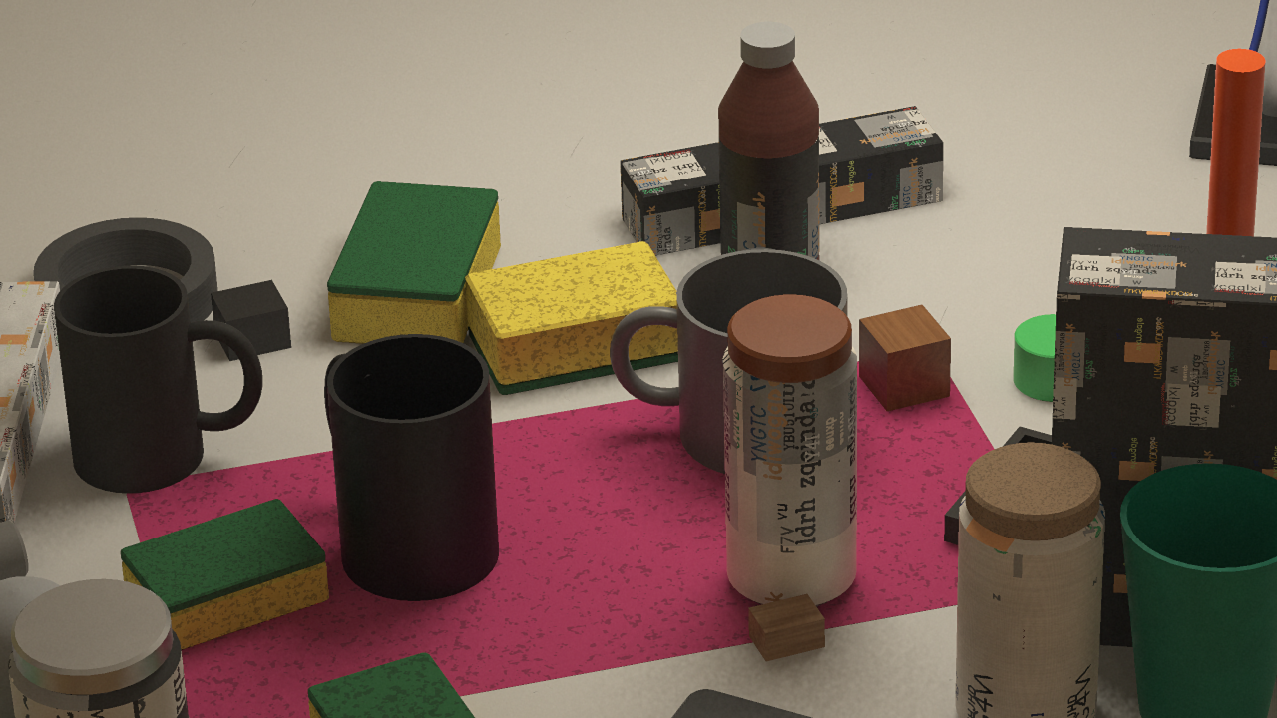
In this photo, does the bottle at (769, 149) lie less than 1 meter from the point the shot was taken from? no
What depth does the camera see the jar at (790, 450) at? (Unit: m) In this image, the depth of the jar at (790, 450) is roughly 1.99 meters.
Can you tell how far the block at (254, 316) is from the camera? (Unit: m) From the lens, the block at (254, 316) is about 2.25 meters away.
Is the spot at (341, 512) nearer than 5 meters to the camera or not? yes
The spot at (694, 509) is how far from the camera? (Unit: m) The depth at the spot at (694, 509) is 2.12 meters.
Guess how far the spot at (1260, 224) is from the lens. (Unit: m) Relative to the camera, the spot at (1260, 224) sits at a depth of 2.35 meters.
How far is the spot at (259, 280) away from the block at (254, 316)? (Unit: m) The actual distance between the spot at (259, 280) and the block at (254, 316) is close to 0.08 meters.
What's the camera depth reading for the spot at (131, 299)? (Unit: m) The range from the camera to the spot at (131, 299) is 2.16 meters.
